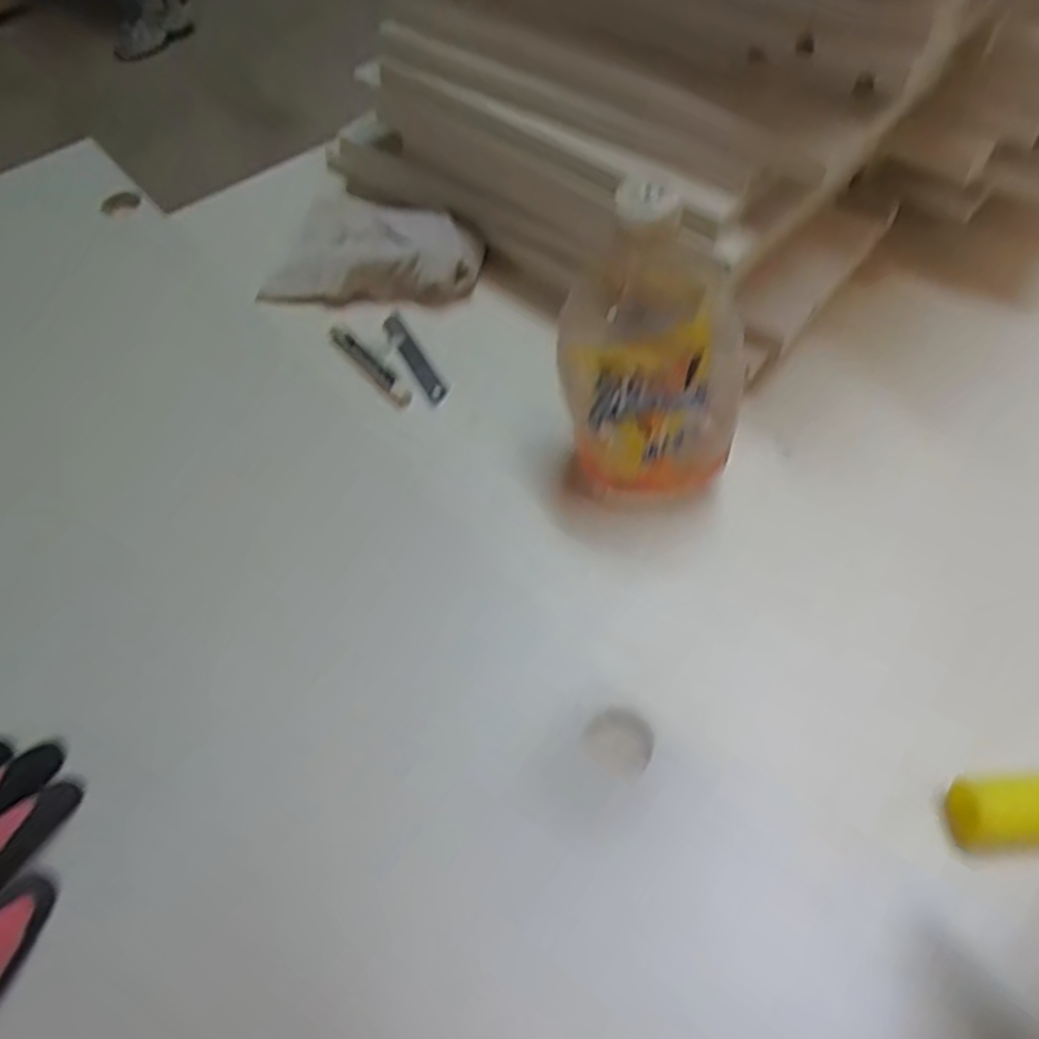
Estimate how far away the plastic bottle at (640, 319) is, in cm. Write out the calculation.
Opposite edges: (642, 178), (642, 495)
Actual size ≈ 17.5 cm
Apparent size = 495 - 178 = 317 px
Focal length ≈ 770 px
Depth = focal length × actual size / apparent size = 770 × 17.5 / 317 = 42.5 cm
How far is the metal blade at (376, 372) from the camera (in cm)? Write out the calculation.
Opposite edges: (333, 326), (409, 404)
Actual size ≈ 7.8 cm
Apparent size = √((409 - 333)² + (404 - 326)²) = 109 px
Depth = focal length × actual size / apparent size = 770 × 7.8 / 109 = 55.1 cm
